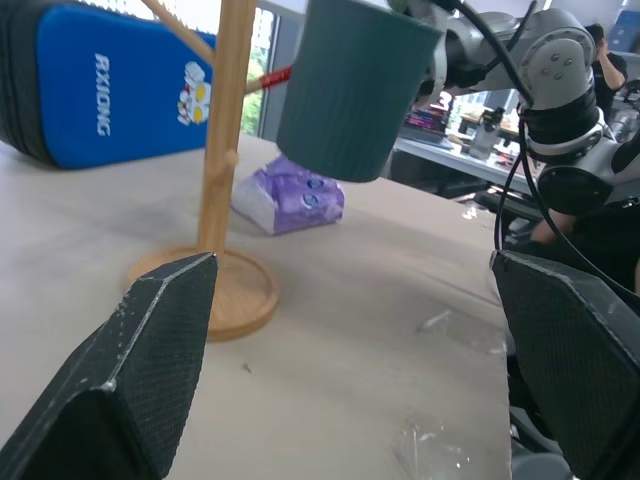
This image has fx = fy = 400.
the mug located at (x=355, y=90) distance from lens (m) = 0.246
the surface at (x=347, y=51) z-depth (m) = 0.236
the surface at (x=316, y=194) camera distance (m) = 0.454
